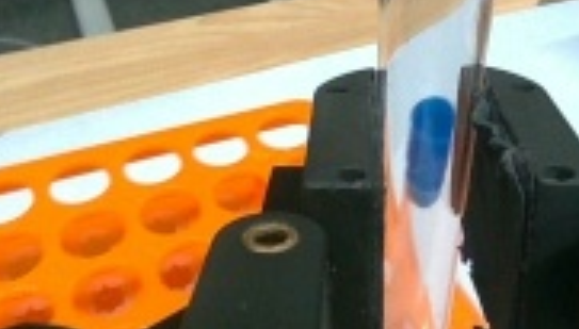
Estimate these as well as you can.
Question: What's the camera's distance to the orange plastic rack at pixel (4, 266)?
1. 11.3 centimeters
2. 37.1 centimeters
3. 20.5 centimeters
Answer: 3

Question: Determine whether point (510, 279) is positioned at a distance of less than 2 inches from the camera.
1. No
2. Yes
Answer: 1

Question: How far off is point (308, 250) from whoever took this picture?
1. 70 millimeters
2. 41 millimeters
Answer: 1

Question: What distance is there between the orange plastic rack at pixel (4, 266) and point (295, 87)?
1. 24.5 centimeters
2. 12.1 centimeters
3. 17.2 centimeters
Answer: 3

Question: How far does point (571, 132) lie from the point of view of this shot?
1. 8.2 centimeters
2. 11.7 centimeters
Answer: 1

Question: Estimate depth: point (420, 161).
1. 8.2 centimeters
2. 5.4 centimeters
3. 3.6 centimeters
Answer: 1

